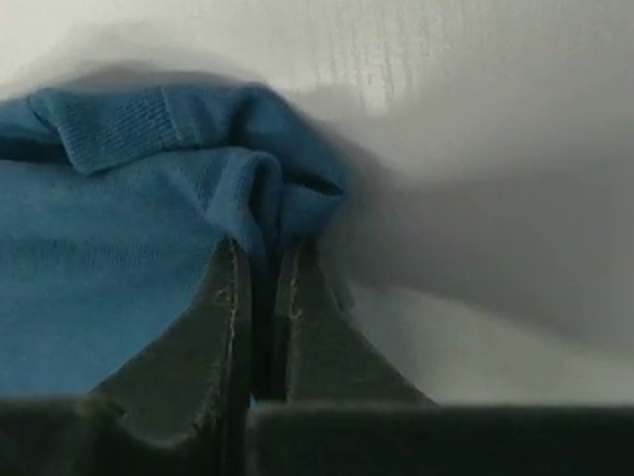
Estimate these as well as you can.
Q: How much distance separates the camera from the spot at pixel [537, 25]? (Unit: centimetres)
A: 11.3 cm
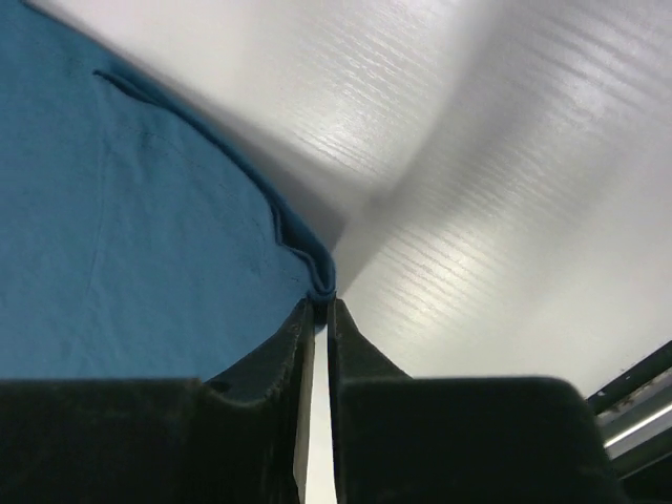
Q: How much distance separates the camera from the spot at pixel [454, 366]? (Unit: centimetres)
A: 20.0 cm
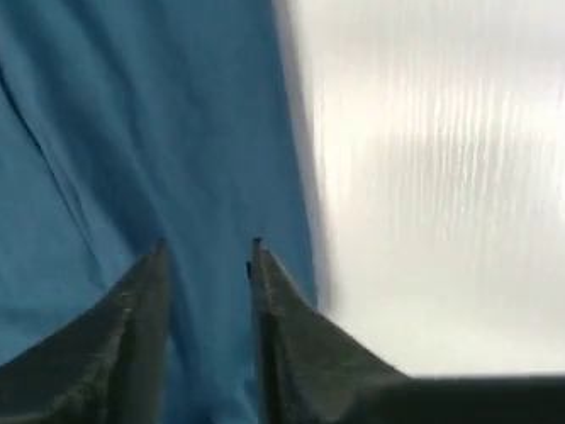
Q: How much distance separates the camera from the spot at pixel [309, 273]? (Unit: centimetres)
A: 25.2 cm
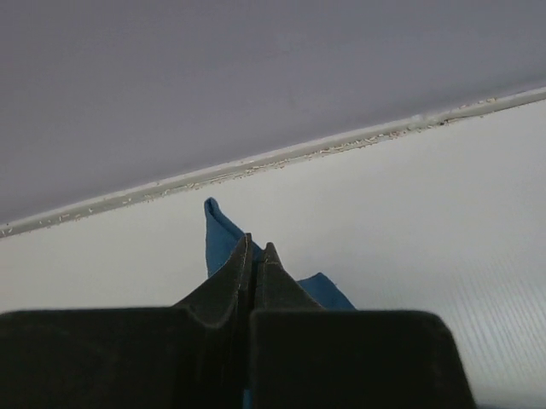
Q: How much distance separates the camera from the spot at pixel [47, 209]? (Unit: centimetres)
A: 38.6 cm
